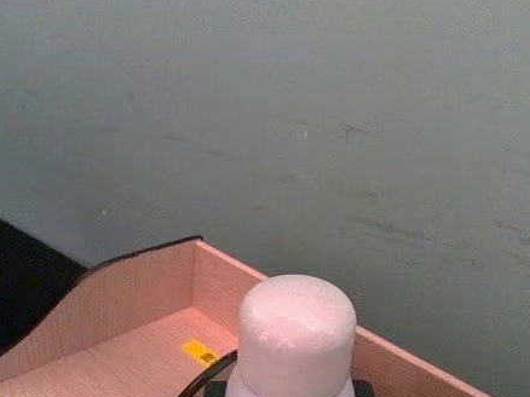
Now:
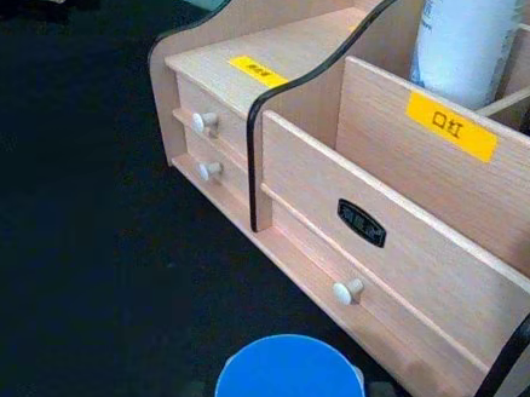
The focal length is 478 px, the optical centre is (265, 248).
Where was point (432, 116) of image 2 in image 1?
out of view
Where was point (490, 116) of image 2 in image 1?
out of view
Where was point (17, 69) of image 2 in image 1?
out of view
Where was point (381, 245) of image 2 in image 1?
out of view
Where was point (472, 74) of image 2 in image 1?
out of view
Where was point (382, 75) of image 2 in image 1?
out of view
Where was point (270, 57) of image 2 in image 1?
out of view
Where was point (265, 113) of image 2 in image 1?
out of view
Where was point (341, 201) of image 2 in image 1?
out of view
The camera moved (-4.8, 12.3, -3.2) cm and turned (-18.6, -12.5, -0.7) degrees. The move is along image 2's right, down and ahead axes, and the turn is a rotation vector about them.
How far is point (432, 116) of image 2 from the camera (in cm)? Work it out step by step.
Same point in image 1: out of view, so can't triangulate
Depth ≈ 22.7 cm
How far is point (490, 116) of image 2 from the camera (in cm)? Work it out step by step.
Same point in image 1: out of view, so can't triangulate
Depth ≈ 22.4 cm
